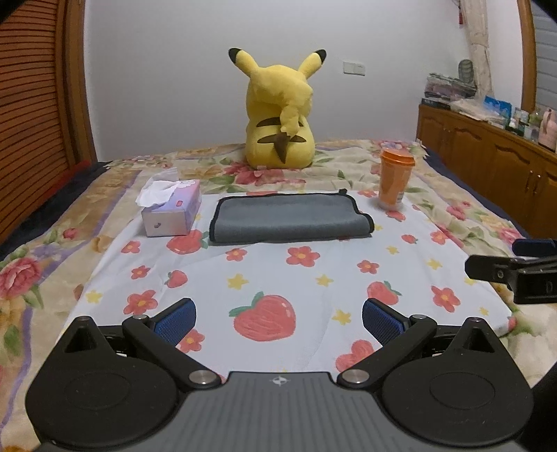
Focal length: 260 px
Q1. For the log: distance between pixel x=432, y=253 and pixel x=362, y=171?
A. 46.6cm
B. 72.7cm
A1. A. 46.6cm

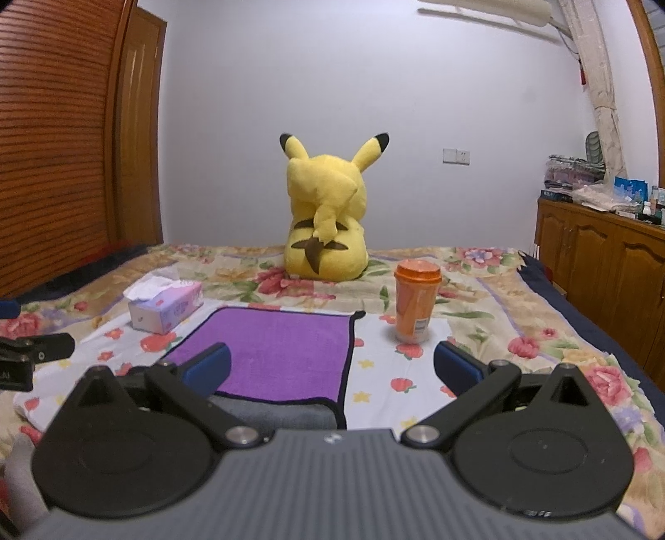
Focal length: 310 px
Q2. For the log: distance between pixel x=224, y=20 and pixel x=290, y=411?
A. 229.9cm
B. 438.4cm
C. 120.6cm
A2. A. 229.9cm

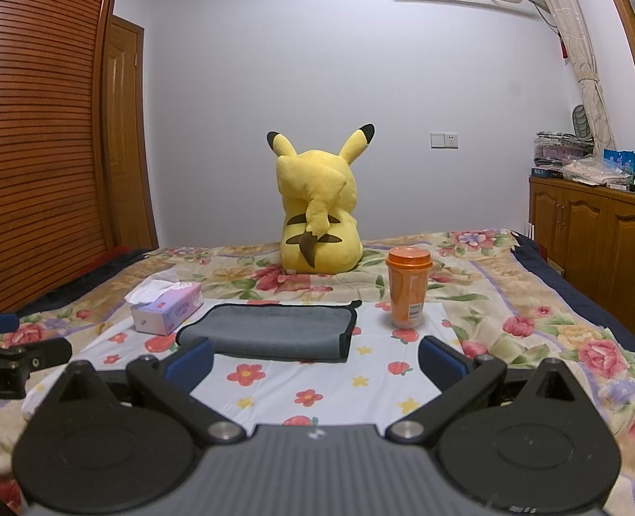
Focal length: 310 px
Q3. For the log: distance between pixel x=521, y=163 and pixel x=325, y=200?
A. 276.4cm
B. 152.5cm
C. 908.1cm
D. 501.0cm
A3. B. 152.5cm

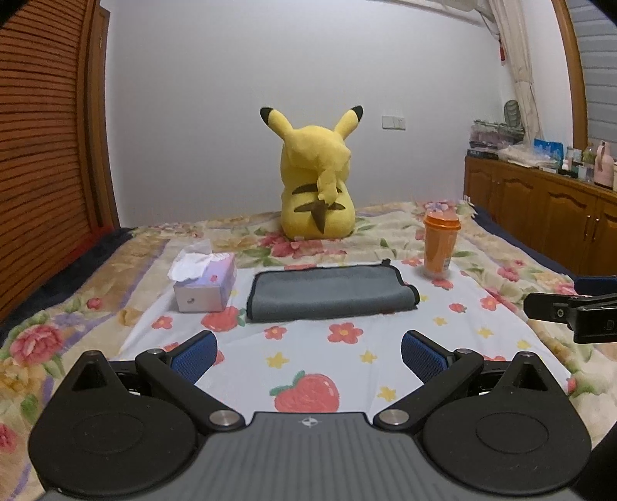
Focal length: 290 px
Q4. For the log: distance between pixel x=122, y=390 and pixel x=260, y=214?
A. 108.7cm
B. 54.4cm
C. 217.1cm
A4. A. 108.7cm

